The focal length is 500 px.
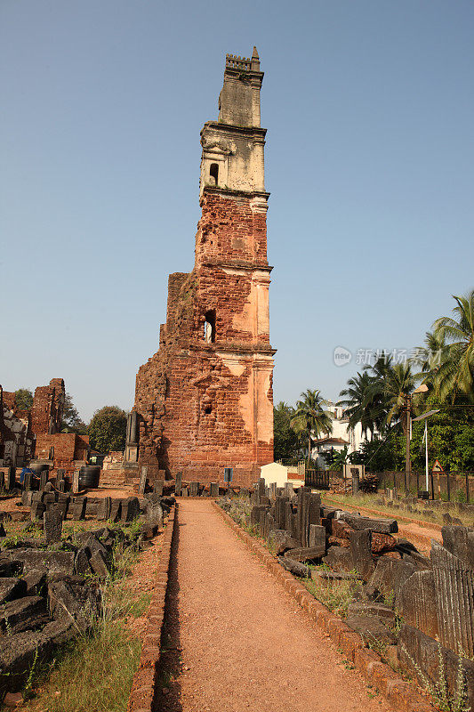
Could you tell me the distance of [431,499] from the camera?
18.3m

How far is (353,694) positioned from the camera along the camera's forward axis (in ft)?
12.1

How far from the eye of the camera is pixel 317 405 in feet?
166

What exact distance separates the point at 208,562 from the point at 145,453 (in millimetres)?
10325

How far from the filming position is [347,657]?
13.8 ft

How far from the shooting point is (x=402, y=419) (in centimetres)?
3475

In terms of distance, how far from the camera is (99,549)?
6695 mm

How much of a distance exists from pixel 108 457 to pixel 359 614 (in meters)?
18.8

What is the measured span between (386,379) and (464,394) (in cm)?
1242

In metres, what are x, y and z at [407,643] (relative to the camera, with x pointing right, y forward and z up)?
(1.35, 3.95, -2.26)

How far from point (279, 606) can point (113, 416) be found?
5487cm

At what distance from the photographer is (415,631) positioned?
3.90 m

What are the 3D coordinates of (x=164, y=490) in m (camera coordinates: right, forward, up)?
(-2.41, 16.78, -4.52)

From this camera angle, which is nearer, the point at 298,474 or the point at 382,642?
the point at 382,642

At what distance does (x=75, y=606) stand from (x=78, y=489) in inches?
460

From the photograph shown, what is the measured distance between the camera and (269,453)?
1906cm

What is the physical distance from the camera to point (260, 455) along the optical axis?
62.1 ft

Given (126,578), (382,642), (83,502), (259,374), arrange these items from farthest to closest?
(259,374) > (83,502) > (126,578) > (382,642)

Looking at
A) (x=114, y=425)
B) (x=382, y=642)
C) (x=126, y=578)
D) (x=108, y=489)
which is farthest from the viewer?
(x=114, y=425)

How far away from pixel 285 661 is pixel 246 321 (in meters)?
16.4

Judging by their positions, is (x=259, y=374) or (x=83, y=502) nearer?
(x=83, y=502)

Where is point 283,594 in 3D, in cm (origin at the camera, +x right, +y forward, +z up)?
(56, 607, -289)

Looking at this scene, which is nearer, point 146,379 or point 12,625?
point 12,625
